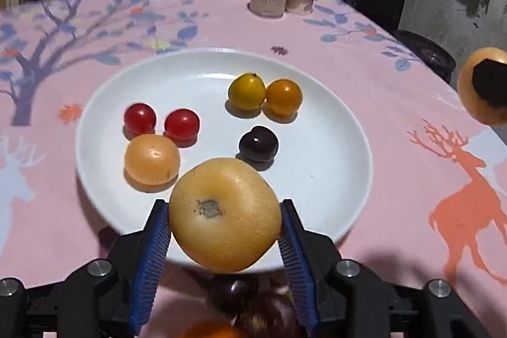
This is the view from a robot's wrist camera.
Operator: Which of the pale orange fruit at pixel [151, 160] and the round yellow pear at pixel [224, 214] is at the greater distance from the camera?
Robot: The pale orange fruit.
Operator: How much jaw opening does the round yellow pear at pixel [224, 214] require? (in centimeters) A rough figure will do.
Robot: ~4 cm.
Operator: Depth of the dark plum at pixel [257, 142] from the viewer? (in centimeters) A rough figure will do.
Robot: ~26 cm.
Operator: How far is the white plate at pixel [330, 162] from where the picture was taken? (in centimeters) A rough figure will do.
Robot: ~28 cm.
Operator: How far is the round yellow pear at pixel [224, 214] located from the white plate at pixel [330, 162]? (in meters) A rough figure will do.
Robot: ~0.20 m.
